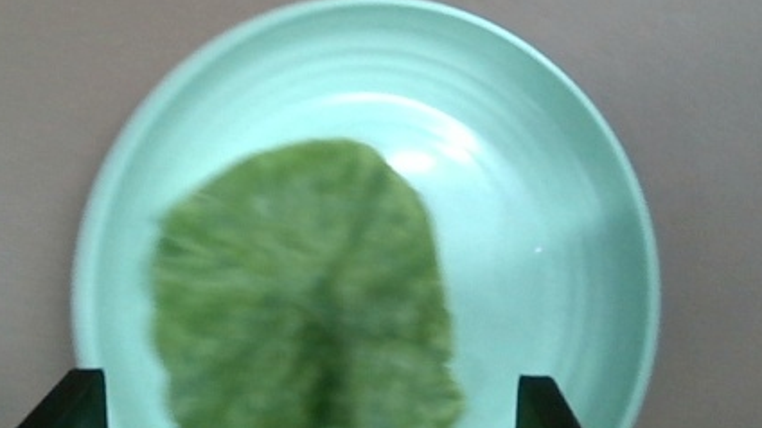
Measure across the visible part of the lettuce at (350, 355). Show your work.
Actual size ≈ 10.0 cm
Edges: (166, 394), (451, 335)
Apparent size = √((451 − 166)² + (394 − 335)²) = 291 px
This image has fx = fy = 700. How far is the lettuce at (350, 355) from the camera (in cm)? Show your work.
Distance = focal length × actual size ÷ apparent size = 700 × 10.0 ÷ 291 = 24.1 cm
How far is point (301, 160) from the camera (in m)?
0.241
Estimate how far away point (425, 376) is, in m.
0.241
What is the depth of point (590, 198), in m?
0.271
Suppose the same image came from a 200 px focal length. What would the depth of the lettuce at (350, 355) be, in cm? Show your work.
Distance = focal length × actual size ÷ apparent size = 200 × 10.0 ÷ 291 = 6.9 cm
